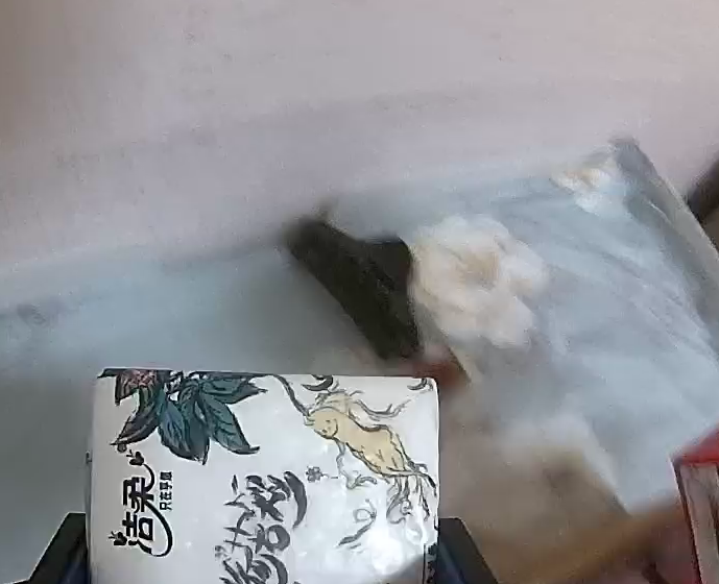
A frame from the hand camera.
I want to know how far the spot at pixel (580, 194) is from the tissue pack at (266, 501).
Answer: 42.8 centimeters.
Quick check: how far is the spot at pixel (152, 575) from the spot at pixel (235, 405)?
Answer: 3.2 centimeters.
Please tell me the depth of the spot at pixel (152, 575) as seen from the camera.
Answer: 9.5 centimeters.
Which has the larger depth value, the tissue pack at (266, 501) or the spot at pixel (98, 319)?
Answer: The spot at pixel (98, 319).
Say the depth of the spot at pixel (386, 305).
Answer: 36.9 centimeters.
